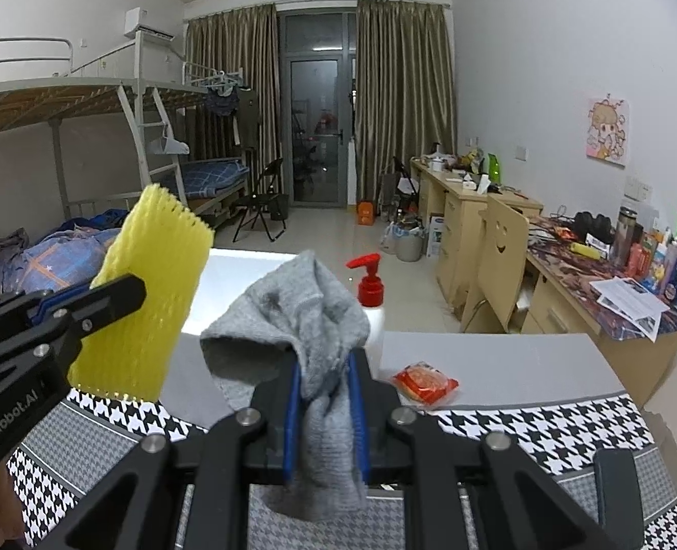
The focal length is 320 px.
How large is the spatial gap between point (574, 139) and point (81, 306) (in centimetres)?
189.0

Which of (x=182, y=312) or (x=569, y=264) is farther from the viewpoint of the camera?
(x=569, y=264)

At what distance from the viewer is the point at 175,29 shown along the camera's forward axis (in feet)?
8.69

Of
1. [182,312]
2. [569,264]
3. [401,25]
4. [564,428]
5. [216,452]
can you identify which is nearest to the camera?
[216,452]

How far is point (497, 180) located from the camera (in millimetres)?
2228

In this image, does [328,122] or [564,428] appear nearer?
[564,428]

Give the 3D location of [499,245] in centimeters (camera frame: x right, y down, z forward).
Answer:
(61.6, -11.1, 108.6)

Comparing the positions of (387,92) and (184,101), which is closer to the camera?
(184,101)

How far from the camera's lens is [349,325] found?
0.12 meters

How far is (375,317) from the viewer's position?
31.5cm

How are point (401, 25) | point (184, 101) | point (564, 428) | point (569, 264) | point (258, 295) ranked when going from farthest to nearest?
1. point (401, 25)
2. point (184, 101)
3. point (569, 264)
4. point (564, 428)
5. point (258, 295)

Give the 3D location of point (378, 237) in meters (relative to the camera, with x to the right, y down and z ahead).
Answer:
(0.398, -0.373, 3.078)

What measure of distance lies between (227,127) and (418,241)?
8.834 feet

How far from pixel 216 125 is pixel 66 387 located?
4.11 m

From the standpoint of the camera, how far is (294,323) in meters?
0.12

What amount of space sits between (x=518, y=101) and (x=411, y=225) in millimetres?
1365

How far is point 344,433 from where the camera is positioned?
0.10 meters

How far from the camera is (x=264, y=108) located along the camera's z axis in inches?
130.14

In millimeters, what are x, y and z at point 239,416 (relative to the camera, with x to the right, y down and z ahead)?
(-27, 39, 76)

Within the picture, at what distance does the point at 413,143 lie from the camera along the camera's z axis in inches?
134.21

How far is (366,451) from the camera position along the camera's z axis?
71mm

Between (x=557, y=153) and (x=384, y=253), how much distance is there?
169.0 centimetres

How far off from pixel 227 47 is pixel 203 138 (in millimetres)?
1249
